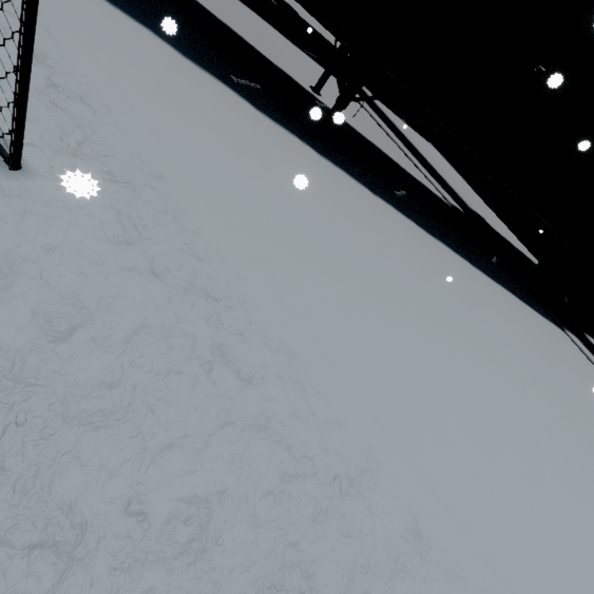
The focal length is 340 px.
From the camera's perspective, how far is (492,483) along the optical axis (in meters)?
3.17

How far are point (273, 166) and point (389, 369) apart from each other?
2.77 meters

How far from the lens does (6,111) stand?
2.13 meters

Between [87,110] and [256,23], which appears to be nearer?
[87,110]

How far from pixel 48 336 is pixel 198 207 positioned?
1.65 m

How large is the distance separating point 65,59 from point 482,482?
526 centimetres

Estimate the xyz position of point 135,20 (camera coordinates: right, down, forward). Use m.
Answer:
(-2.01, -3.46, 4.19)

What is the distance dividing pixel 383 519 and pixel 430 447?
1013 millimetres

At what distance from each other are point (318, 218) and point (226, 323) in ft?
7.50

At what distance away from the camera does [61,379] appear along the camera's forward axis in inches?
60.3

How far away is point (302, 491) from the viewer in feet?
6.19

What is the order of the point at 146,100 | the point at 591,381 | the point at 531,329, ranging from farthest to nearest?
the point at 591,381 > the point at 531,329 > the point at 146,100

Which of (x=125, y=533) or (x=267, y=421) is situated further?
(x=267, y=421)

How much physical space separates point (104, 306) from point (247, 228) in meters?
1.60

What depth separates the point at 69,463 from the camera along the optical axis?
1381 mm

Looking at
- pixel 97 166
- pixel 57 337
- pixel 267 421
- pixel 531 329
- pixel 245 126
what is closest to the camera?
pixel 57 337

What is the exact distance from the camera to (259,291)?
2.78m

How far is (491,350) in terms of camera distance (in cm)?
500

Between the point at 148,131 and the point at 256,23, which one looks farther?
the point at 256,23

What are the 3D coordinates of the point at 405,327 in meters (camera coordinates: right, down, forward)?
(1.25, 0.35, 3.87)

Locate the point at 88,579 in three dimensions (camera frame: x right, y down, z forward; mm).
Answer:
(-743, 1006, 1235)

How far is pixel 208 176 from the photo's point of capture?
324 centimetres

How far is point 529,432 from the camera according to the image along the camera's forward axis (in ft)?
13.9
